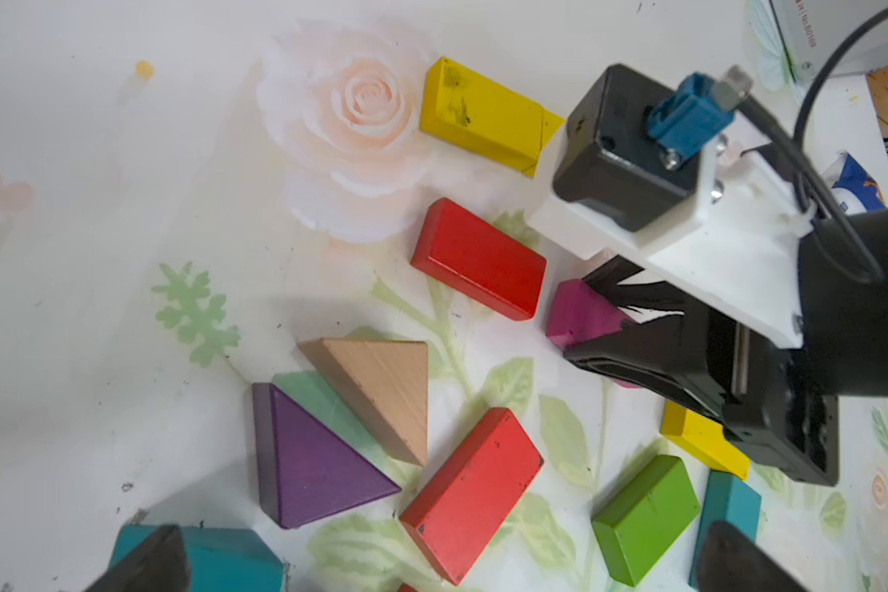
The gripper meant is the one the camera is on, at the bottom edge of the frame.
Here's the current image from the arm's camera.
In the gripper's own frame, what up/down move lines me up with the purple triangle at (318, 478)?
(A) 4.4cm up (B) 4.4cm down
B
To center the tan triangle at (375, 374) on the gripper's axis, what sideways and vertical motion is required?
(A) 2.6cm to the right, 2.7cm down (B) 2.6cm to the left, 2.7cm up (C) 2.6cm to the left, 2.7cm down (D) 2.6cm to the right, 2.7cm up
C
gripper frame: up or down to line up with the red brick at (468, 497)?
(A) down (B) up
A
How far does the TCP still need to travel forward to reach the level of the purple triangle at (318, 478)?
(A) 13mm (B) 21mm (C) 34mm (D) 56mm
D
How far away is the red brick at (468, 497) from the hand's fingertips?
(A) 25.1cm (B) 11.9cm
B
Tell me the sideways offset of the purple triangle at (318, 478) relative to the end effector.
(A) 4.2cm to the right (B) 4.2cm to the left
B
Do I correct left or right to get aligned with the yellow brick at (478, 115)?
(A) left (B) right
B
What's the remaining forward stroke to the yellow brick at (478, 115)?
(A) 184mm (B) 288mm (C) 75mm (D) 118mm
A
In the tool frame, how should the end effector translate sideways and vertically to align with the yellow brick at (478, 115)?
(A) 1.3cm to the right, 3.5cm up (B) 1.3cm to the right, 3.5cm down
A
